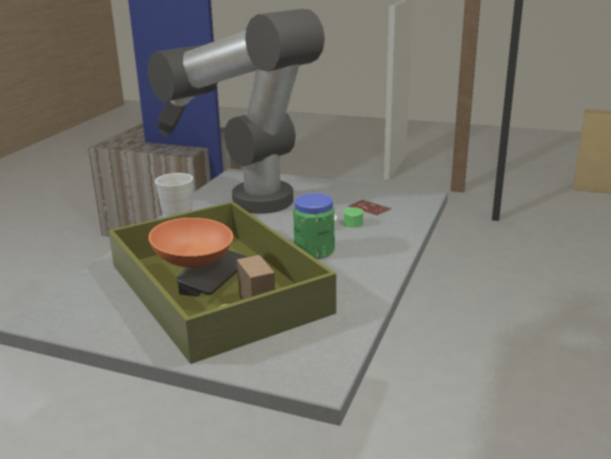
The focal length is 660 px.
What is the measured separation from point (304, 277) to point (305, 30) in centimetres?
49.8

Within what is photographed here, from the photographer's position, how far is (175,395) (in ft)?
7.38

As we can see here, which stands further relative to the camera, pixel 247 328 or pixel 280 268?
pixel 280 268

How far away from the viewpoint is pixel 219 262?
117.5 cm

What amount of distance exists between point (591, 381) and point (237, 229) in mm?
1548

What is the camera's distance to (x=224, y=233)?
1197mm

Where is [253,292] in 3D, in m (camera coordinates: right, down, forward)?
(-0.084, 0.101, 1.071)

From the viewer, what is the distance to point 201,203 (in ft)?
5.12

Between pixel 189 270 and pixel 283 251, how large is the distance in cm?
17.3

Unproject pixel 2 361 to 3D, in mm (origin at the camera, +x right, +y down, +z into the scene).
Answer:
(-1129, 493, 2441)

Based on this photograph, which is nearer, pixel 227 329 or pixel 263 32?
pixel 227 329

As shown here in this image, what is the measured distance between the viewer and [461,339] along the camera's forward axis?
8.302 feet

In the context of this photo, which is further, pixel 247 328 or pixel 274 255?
pixel 274 255

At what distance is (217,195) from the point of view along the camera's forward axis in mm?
1603

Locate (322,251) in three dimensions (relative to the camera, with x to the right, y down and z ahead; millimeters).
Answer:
(32, 43, 1269)

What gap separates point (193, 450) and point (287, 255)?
3.534ft

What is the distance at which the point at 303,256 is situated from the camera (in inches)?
44.68

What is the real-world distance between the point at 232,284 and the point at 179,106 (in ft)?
2.02

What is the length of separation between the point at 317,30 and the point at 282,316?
607 mm

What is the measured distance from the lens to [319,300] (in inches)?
41.94

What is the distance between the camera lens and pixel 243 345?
1014mm
